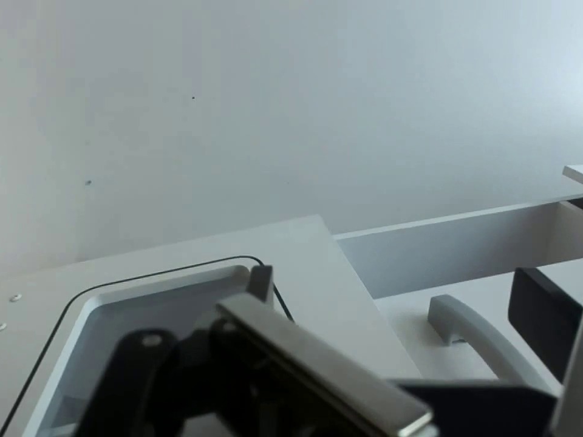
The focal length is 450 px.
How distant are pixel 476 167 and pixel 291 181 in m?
0.208

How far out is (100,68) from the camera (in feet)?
1.208

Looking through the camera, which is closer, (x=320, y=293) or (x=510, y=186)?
(x=320, y=293)

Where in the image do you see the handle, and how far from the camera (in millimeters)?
(478, 318), 240 millimeters

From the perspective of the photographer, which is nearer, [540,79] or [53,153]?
[53,153]

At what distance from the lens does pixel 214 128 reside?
40.8 cm

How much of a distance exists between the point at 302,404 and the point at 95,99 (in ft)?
1.188

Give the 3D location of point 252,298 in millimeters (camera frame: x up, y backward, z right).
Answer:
(-23, -127, -11)

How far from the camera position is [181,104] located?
1.289 ft

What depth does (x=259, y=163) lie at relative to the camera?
16.95 inches

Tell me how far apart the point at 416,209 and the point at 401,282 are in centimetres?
10.4

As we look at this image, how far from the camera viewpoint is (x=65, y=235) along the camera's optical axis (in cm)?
42.3

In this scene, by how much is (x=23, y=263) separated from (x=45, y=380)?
22.2 cm

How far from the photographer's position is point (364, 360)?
242 millimetres

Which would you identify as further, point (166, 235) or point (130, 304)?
point (166, 235)

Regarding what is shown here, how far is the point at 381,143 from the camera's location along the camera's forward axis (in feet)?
1.467

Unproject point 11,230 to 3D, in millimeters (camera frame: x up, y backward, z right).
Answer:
(-11, -412, -251)

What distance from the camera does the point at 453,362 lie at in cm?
24.9
